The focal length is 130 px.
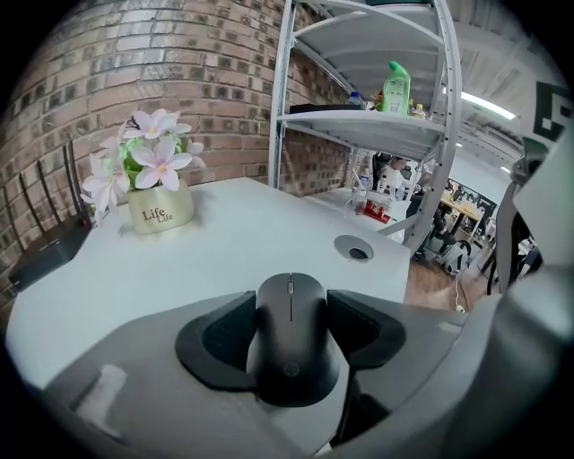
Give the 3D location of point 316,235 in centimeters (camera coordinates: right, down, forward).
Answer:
(4.4, 1.7, 22.3)

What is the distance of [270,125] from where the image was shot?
0.519 m

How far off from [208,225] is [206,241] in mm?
47

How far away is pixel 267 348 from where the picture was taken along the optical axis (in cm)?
7.1

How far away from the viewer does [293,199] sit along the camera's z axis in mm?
356

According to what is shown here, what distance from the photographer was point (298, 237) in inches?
8.43

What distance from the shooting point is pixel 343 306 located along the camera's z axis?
6.9 centimetres

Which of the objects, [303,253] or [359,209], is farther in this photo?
[359,209]

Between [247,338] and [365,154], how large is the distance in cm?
191.3

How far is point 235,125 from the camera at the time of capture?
1.397 feet

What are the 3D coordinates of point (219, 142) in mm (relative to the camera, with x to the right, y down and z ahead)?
(-255, -298, 417)

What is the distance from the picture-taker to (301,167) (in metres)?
0.775

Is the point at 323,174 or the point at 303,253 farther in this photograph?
the point at 323,174

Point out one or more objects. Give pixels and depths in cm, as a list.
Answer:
- black mouse (291, 337): 7.4 cm

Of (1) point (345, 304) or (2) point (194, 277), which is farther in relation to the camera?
(2) point (194, 277)

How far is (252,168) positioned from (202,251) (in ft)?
1.604

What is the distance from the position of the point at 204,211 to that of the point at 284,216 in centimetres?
17.3

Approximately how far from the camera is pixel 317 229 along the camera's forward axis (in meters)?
0.240
